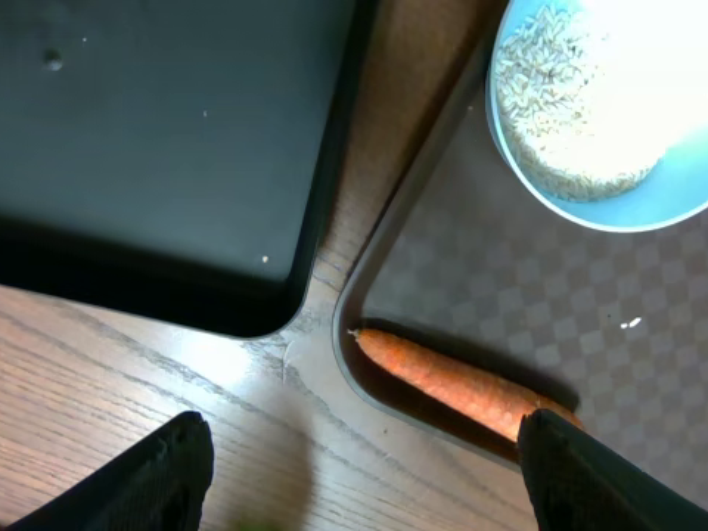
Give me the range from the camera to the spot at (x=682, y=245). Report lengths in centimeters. It's about 24.3 centimeters away.
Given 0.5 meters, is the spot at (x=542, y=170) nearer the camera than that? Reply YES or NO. YES.
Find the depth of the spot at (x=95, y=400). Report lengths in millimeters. 252 millimeters or so.
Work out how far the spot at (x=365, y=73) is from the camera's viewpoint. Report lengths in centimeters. Roughly 22.1 centimeters.
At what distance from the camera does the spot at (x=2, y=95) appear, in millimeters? The spot at (x=2, y=95) sits about 216 millimeters away.
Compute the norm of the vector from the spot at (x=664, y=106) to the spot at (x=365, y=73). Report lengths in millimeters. I'd say 139 millimeters.
